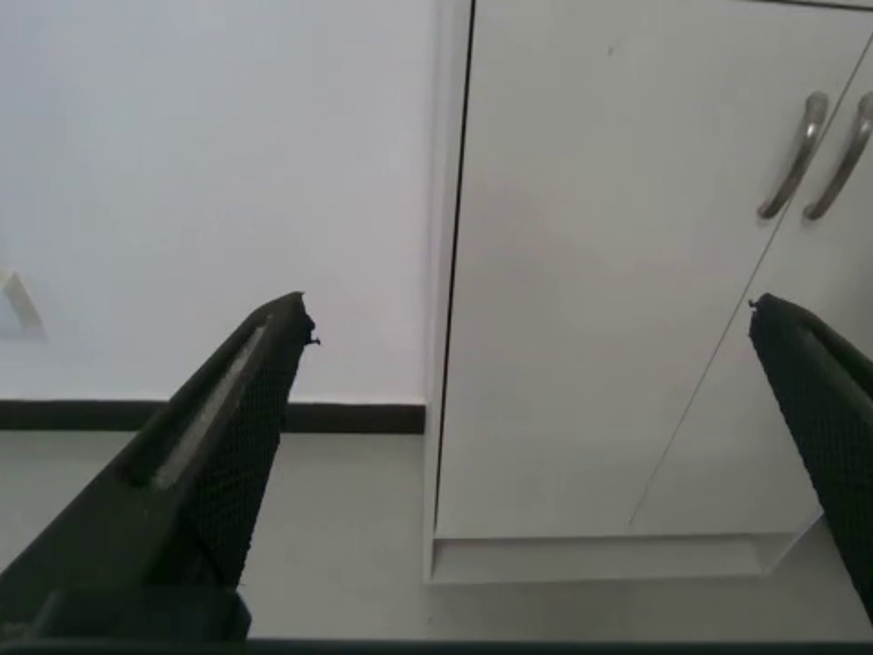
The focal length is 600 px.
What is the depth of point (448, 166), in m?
0.403
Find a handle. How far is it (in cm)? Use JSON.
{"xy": [812, 120], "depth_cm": 40.9}
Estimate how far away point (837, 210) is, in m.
0.474
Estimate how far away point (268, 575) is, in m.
0.845
